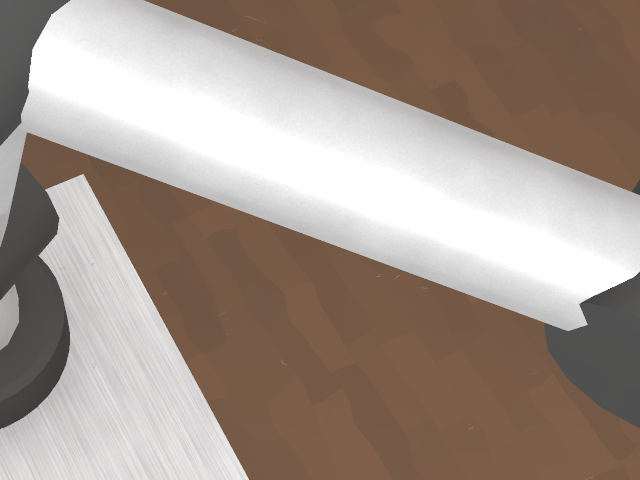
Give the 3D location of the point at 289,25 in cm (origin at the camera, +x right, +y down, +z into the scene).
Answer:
(-3.4, -24.1, 202.3)

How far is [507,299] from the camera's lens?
0.698 metres

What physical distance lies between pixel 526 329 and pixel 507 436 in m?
0.122

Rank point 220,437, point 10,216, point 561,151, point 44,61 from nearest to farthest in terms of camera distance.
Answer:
point 44,61 → point 10,216 → point 220,437 → point 561,151

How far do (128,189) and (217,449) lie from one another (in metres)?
1.023

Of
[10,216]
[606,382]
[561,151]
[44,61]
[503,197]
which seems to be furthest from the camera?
[561,151]

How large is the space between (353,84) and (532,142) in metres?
1.281

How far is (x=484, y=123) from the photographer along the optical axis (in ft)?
6.409

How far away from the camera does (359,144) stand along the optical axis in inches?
26.08

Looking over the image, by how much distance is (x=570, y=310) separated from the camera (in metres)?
0.697

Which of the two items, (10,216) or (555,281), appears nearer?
(555,281)

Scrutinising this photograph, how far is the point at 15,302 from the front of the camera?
89.4 cm

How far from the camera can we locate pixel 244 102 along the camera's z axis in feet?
2.137

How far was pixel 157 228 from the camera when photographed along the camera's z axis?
187.8 cm

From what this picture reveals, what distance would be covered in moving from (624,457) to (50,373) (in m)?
0.954

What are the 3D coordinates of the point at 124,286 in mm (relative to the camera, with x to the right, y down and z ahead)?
(-104, 25, 955)

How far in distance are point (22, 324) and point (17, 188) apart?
0.098 metres

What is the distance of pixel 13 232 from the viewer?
830 millimetres

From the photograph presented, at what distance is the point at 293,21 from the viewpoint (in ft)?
6.648

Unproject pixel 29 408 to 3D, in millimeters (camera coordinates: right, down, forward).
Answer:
(-147, 85, 907)

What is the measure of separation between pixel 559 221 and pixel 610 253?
0.079ft

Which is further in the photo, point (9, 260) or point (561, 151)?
point (561, 151)
